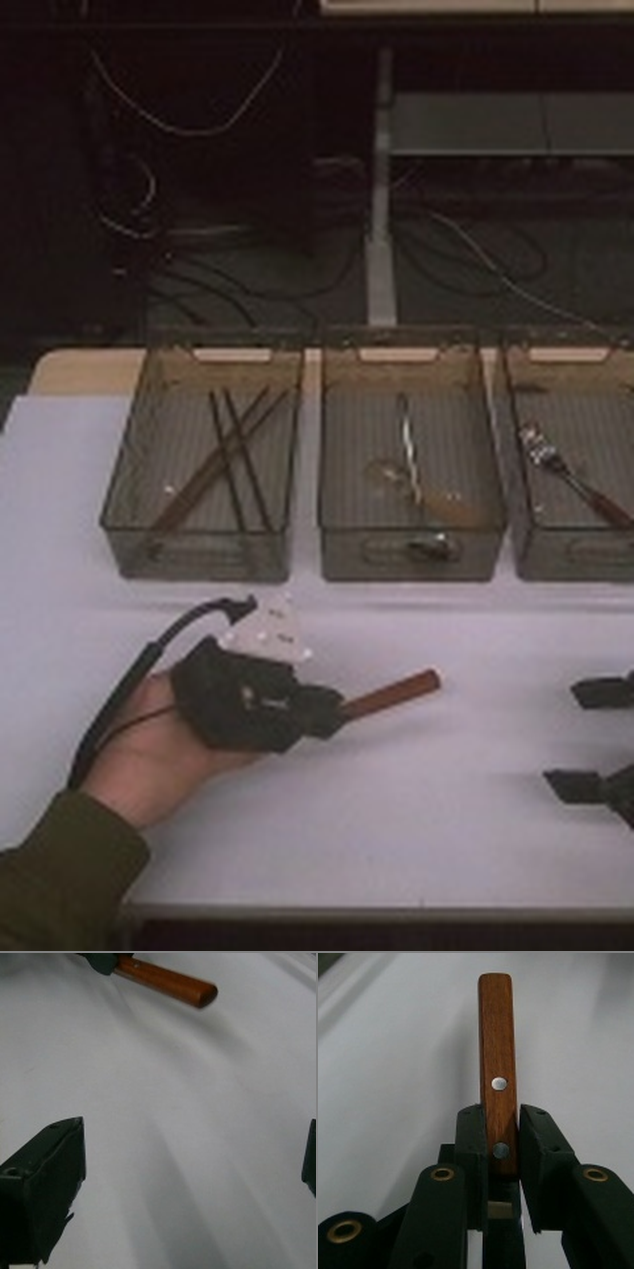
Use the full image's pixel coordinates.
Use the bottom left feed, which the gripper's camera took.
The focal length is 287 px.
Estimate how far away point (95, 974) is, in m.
0.257
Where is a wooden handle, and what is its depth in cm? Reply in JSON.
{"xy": [170, 983], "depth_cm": 16.7}
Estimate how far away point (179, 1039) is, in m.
0.196
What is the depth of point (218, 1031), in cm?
19.3
